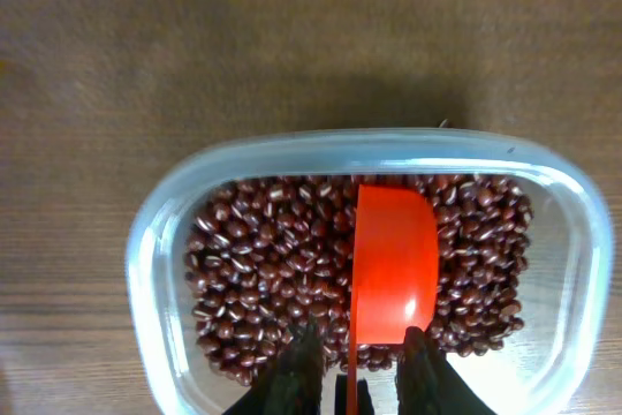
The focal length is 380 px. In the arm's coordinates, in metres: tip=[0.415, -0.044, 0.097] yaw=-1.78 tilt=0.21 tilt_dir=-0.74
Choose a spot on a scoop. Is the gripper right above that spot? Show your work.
Scoop: at (395, 243)
Going straight down, the gripper lands at: (357, 302)
Offset right in the image ≈ 0.012 m
Offset up in the image ≈ 0.017 m
Image right, in the arm's axes = (cos(yaw), sin(yaw)) = (cos(-1.78), sin(-1.78)) = (-0.208, -0.978)
Image up, in the arm's axes = (-sin(yaw), cos(yaw)) = (0.978, -0.208)
Move = offset right × image right + offset up × image up = 0.012 × (-0.208, -0.978) + 0.017 × (0.978, -0.208) = (0.014, -0.015) m
New position = tip + move = (0.415, -0.044) + (0.014, -0.015) = (0.429, -0.059) m
Length of the move = √(0.014² + (-0.015)²) = 0.021 m
Lined up (within 0.02 m)? 0.021 ≥ 0.02, so no
